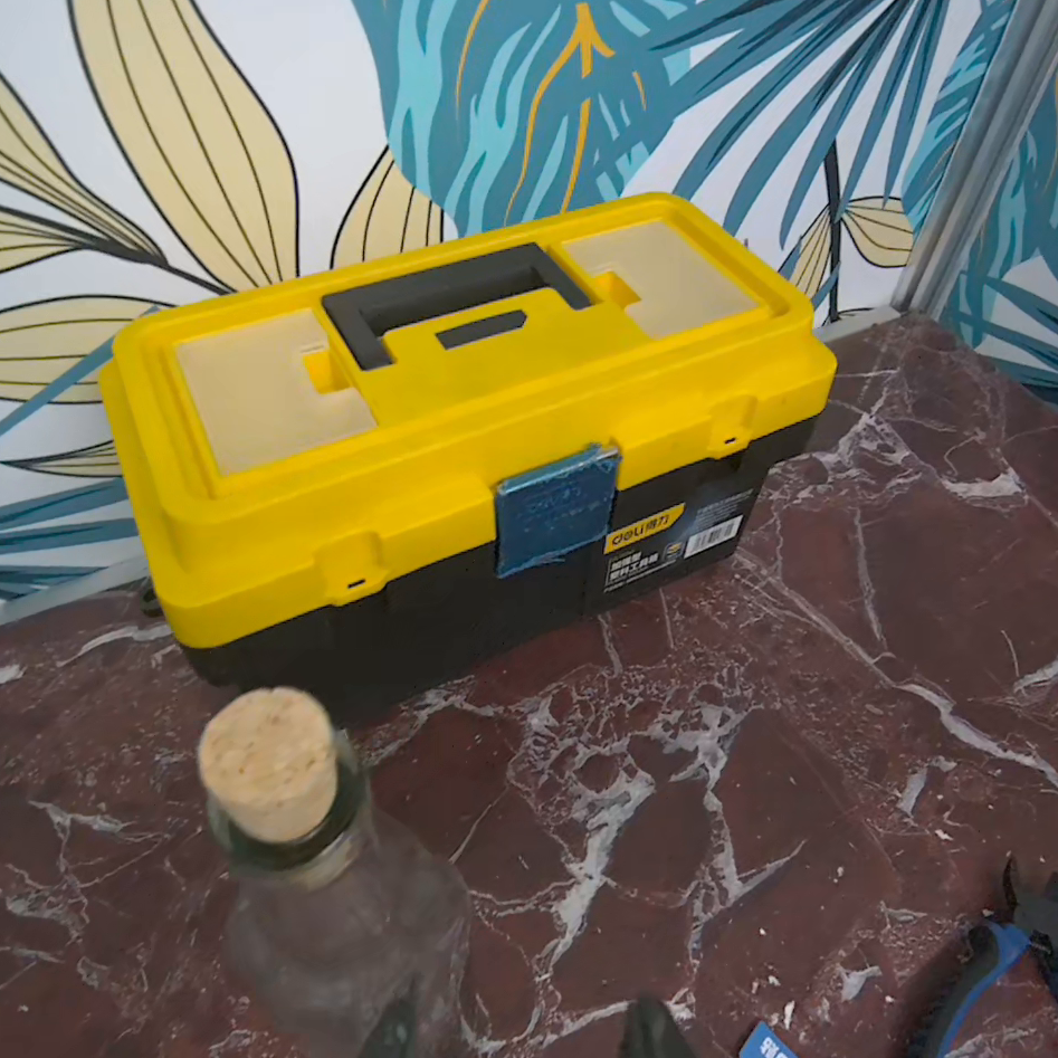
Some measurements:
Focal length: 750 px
Input: Find the true width of the cork stopper. Answer in mm. Answer in JSON.
Output: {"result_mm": 23}
Input: Measure the yellow toolbox for me, longest side. Answer in mm. Answer in JSON.
Output: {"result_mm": 351}
Input: Which has the lower depth value, the yellow toolbox or the cork stopper? Answer in JSON.
Output: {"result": "cork stopper"}
Input: I'd like the distance from the camera to the bottle seen at (349, 923). Answer in mm. Answer in JSON.
Output: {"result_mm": 167}
